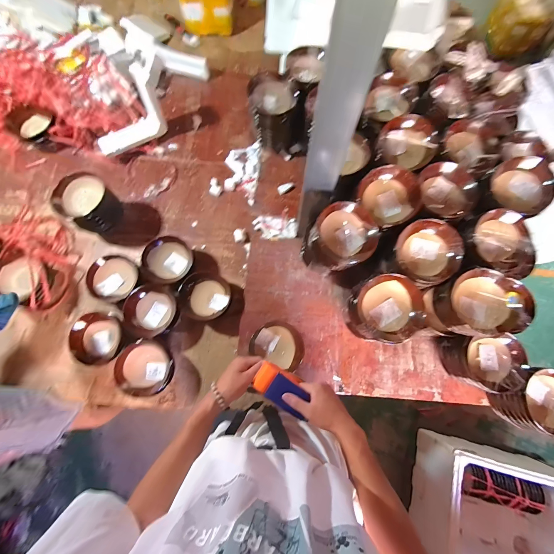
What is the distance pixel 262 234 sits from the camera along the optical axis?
960 millimetres

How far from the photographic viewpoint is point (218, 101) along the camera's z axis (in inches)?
43.72

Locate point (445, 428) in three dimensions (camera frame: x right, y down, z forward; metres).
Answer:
(0.972, 0.871, 1.426)

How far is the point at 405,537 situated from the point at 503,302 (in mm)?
546

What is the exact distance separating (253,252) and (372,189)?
0.431 meters

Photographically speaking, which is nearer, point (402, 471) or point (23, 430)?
point (23, 430)

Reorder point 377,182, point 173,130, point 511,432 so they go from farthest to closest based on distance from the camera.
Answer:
1. point 511,432
2. point 173,130
3. point 377,182

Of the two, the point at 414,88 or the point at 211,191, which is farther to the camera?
the point at 211,191

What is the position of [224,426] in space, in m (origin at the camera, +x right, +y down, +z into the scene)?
(-0.124, 0.358, 0.610)

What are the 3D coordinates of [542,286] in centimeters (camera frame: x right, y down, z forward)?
(181.4, 6.7, 168.4)

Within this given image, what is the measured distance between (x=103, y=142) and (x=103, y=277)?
0.543m

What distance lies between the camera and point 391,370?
81.7 centimetres

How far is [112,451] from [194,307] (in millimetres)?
1226

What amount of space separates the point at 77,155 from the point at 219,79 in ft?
2.209

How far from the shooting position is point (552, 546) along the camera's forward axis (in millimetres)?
1038

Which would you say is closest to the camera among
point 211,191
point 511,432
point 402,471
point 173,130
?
point 211,191

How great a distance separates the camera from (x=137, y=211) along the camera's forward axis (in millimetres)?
961

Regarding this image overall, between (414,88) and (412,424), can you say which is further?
(412,424)

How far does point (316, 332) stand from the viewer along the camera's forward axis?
84.9 cm

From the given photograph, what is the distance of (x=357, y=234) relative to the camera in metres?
0.690

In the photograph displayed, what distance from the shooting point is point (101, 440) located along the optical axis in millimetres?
1412

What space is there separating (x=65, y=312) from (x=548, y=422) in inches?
59.04

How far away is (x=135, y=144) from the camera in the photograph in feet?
3.402
